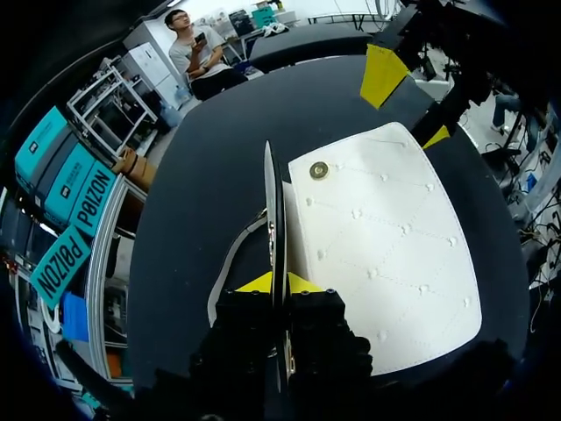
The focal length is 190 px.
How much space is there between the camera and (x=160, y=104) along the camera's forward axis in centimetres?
261.1

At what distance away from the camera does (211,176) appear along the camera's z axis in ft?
1.022

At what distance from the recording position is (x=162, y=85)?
2736 mm

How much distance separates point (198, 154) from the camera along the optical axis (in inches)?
14.53

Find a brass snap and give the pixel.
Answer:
(320, 171)

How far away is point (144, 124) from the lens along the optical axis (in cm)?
262.2

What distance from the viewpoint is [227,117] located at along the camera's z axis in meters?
0.410

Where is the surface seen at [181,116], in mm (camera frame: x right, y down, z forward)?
(-1932, -1816, 2956)

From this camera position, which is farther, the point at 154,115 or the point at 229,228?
the point at 154,115

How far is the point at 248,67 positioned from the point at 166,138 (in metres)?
2.123

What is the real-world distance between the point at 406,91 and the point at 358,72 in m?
0.147

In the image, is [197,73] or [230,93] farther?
[197,73]

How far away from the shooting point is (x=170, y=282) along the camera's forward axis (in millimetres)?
234

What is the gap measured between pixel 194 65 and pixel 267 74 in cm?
112.7

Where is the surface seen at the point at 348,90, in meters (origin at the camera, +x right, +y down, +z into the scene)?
(0.145, -0.249, 0.317)

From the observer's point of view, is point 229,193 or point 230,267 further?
point 229,193

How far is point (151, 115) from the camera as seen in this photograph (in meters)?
2.572

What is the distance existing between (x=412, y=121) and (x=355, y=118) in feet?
0.344
